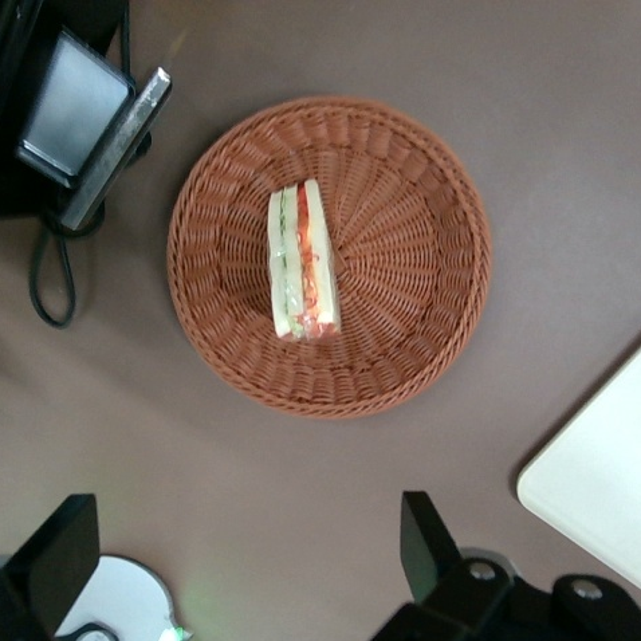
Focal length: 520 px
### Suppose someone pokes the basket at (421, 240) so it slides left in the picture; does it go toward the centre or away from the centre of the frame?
toward the centre

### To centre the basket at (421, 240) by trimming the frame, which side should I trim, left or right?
left

